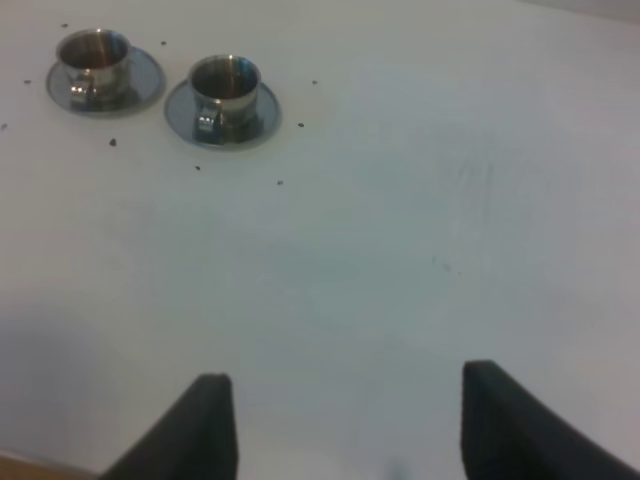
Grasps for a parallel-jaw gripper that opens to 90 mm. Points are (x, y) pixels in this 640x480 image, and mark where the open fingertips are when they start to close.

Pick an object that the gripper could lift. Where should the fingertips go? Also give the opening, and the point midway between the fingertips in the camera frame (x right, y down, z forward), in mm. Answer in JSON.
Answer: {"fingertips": [[174, 102], [276, 109]], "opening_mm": 89, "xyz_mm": [-85, -120, 539]}

